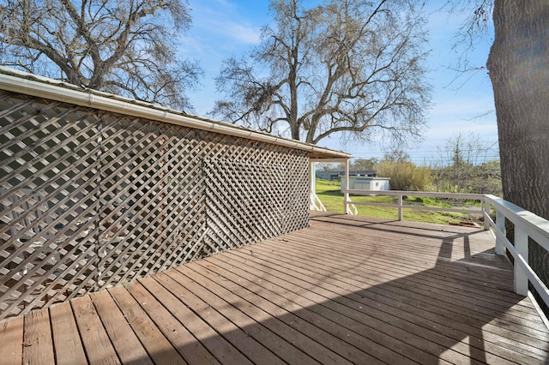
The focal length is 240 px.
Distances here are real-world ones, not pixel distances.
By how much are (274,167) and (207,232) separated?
2120mm

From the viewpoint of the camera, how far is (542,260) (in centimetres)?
271

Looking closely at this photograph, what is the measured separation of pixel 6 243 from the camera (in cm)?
223

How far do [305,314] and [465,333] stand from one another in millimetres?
1317

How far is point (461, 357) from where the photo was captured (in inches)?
68.5

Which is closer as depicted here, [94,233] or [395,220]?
[94,233]

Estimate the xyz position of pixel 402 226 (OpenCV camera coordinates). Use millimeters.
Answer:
(3294, 1135, 6211)

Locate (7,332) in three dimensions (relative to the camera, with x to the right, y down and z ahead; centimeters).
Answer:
(-227, 128, 205)

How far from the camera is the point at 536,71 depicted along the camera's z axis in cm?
268

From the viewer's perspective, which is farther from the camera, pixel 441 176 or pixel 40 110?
pixel 441 176

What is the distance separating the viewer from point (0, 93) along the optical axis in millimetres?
2242

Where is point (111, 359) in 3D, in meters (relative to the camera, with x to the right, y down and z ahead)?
(-1.17, 1.27, 1.74)

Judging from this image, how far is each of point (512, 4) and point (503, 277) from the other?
3.36 metres

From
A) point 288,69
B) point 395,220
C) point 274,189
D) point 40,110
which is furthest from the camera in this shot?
point 288,69

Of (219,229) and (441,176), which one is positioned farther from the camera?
(441,176)

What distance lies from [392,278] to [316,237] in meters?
2.22

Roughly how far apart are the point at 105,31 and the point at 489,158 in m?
17.1

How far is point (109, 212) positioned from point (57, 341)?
1.41 metres

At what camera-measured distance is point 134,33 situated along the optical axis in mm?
9539

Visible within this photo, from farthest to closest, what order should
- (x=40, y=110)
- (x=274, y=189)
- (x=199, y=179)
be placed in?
(x=274, y=189) > (x=199, y=179) > (x=40, y=110)

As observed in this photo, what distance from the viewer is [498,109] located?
3.20 m

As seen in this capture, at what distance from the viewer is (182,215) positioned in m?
3.69

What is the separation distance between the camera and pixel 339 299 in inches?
102
